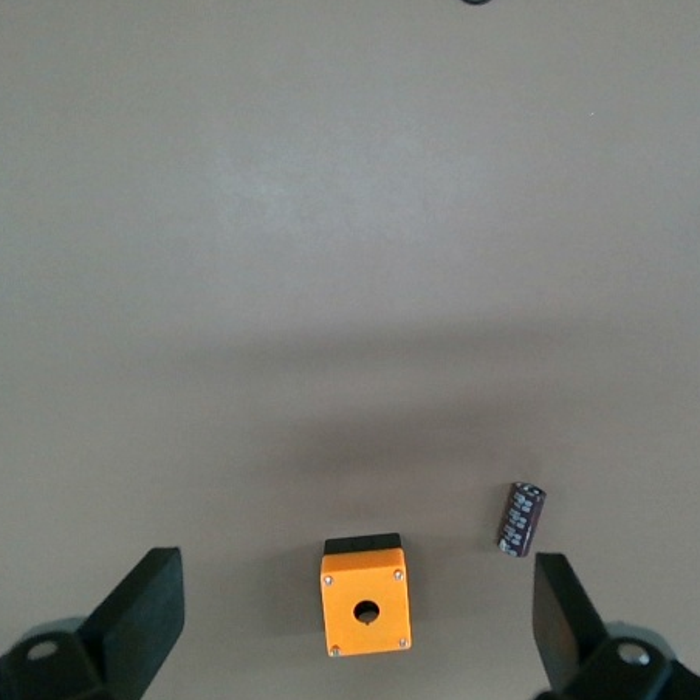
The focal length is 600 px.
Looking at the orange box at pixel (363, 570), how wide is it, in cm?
About 7.2 cm.
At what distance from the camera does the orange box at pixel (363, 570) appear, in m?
About 0.502 m.
